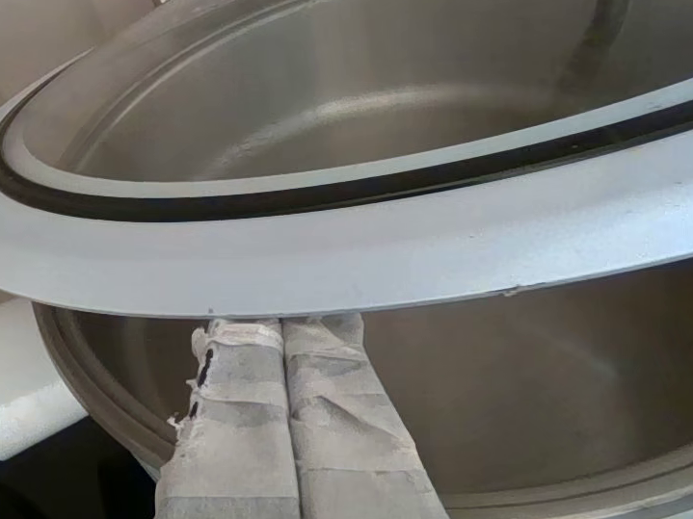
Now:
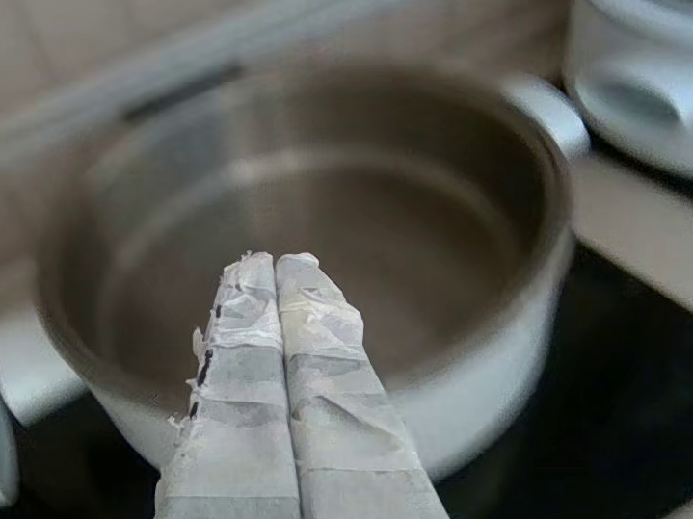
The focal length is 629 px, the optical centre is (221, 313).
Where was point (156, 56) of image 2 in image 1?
out of view
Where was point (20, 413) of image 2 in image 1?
[3, 452]
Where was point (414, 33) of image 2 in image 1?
out of view
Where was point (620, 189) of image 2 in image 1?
out of view
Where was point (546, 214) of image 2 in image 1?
out of view
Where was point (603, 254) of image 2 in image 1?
out of view
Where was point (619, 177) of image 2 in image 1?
out of view
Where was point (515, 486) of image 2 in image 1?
out of view
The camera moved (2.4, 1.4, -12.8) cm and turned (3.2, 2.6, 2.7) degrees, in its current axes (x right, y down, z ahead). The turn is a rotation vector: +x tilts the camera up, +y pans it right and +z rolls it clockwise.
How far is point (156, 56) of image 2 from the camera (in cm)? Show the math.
Match in image 1: out of view, so can't triangulate
Depth ~ 50.9 cm
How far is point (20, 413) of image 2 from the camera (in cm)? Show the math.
Match in image 1: (3, 452)
Lens distortion: small
Without the rotation = (3, 452) rotated by (-3.2, -2.6, -2.7) degrees = (-25, 503)
Disparity in y = 503 - 413 = 90 px
Pixels from centre = 503 - 313 = 190 px
Depth = (focal length * move down - pixels from centre * move ahead) / disparity = (629 * 1.4 - 190 * (-12.8)) / 90 = (880.6 - (-2432)) / 90 = 3312.6 / 90 = 36.8 cm
